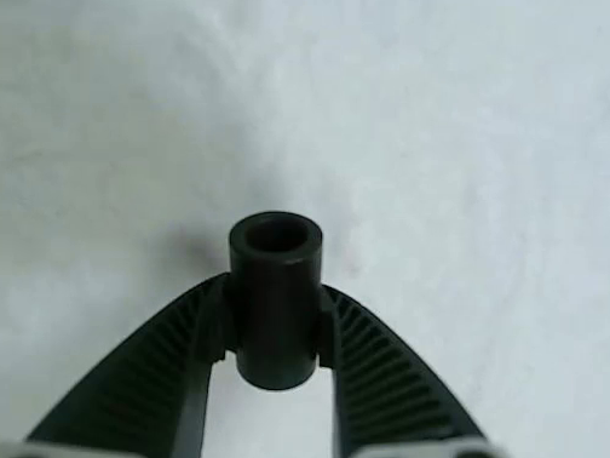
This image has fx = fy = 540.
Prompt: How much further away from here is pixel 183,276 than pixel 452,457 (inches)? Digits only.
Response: 2.5

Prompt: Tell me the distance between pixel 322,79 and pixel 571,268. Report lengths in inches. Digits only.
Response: 3.3

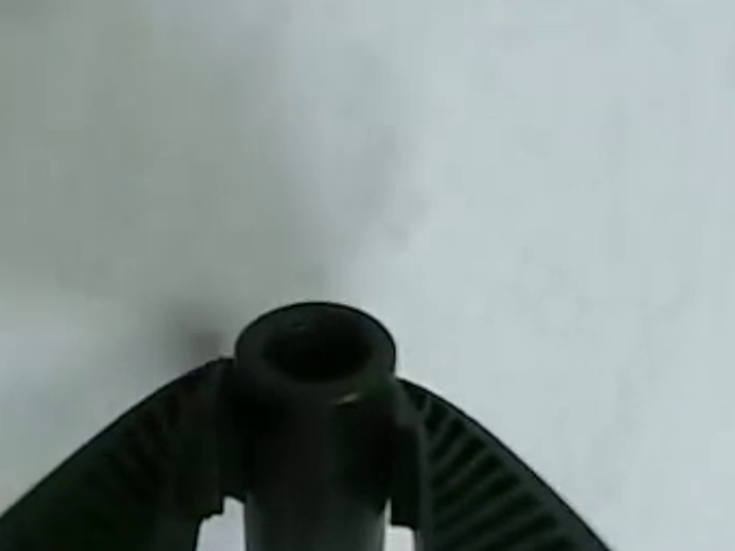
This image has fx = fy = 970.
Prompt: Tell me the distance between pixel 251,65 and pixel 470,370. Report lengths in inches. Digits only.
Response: 2.1

